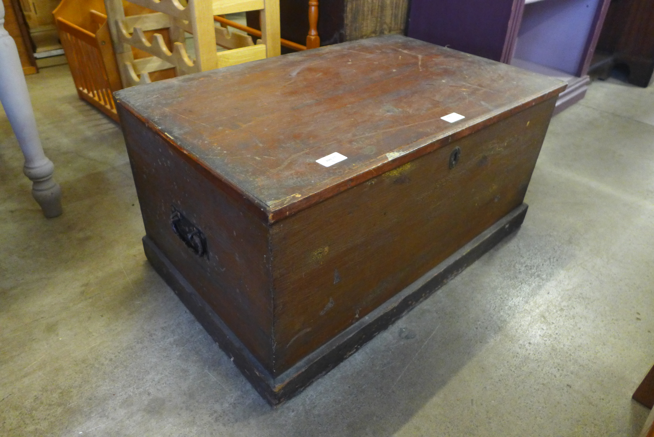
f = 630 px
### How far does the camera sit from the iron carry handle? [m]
1.3 m

